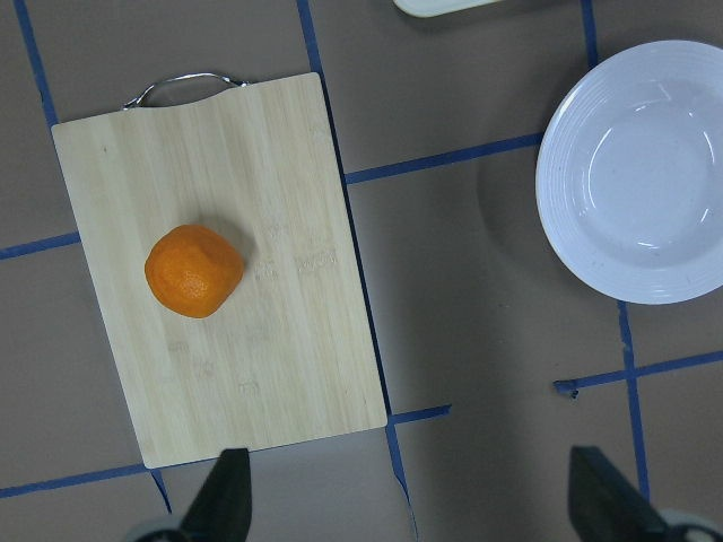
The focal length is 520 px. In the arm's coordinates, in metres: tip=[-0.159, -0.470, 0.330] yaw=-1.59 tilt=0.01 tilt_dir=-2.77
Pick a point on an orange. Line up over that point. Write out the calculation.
Orange: pixel (194, 268)
Going straight down, the gripper lands at: (378, 288)
Offset right in the image ~ -0.150 m
Offset up in the image ~ 0.031 m
Image right, in the arm's axes = (cos(yaw), sin(yaw)) = (cos(-1.59), sin(-1.59)) = (-0.019, -1.000)
Image up, in the arm's axes = (-sin(yaw), cos(yaw)) = (1.000, -0.019)
Move = offset right * image right + offset up * image up = -0.150 * (-0.019, -1.000) + 0.031 * (1.000, -0.019) = (0.034, 0.149) m
Goal = tip + move = (-0.159, -0.470) + (0.034, 0.149) = (-0.125, -0.321) m
Distance to move = sqrt(0.034**2 + 0.149**2) = 0.153 m
Lined up before moving (within 0.02 m)? 0.153 >= 0.02, so no
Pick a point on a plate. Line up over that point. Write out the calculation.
Plate: pixel (630, 174)
Going straight down, the gripper lands at: (378, 288)
Offset right in the image ~ 0.229 m
Offset up in the image ~ 0.101 m
Image right, in the arm's axes = (cos(yaw), sin(yaw)) = (cos(-1.59), sin(-1.59)) = (-0.019, -1.000)
Image up, in the arm's axes = (-sin(yaw), cos(yaw)) = (1.000, -0.019)
Move = offset right * image right + offset up * image up = 0.229 * (-0.019, -1.000) + 0.101 * (1.000, -0.019) = (0.097, -0.231) m
Goal = tip + move = (-0.159, -0.470) + (0.097, -0.231) = (-0.062, -0.701) m
Distance to move = sqrt(0.097**2 + (-0.231)**2) = 0.251 m
Lined up before moving (within 0.02 m)? 0.251 >= 0.02, so no
